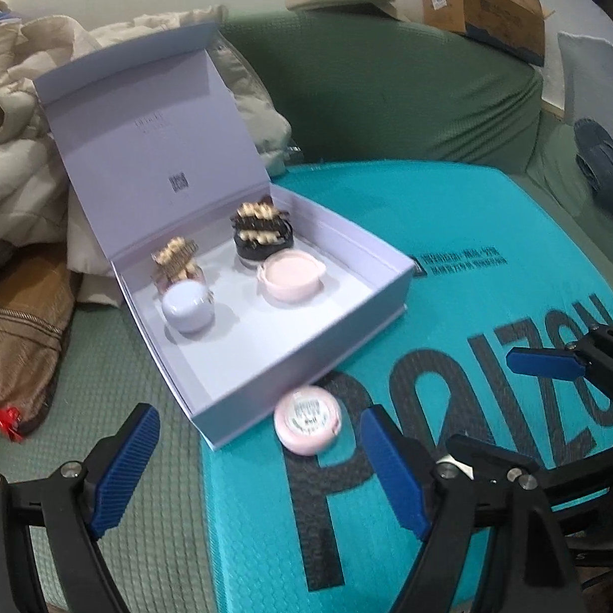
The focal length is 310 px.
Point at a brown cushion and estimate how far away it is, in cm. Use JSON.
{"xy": [1, 360], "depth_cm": 24.4}
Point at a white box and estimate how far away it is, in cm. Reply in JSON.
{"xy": [138, 114], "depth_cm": 27.9}
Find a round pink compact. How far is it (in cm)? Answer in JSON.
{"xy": [308, 415], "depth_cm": 21.1}
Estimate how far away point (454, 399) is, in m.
0.222
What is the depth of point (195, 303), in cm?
27.3
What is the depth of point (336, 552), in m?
0.161
